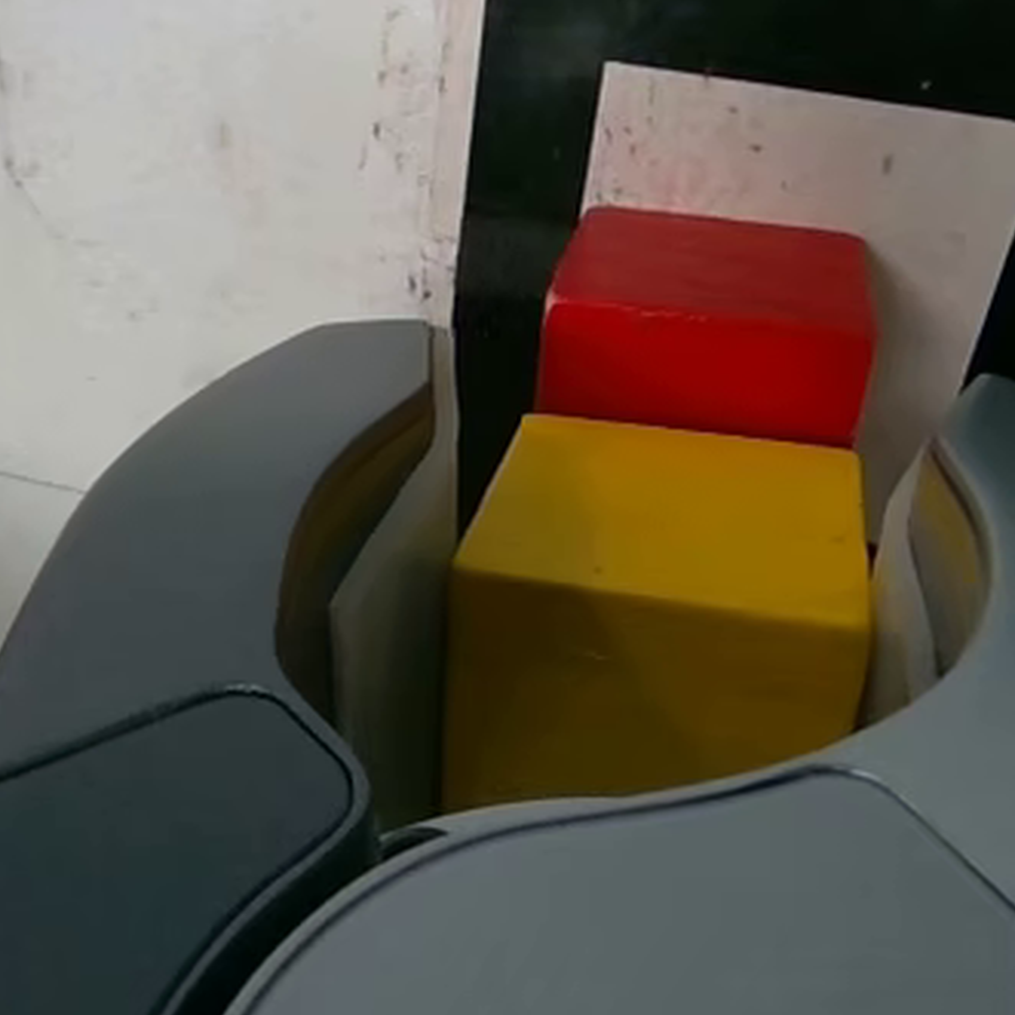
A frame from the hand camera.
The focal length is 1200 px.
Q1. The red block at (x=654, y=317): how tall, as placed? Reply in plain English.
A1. In this pose, the height of the red block at (x=654, y=317) is 44 mm.

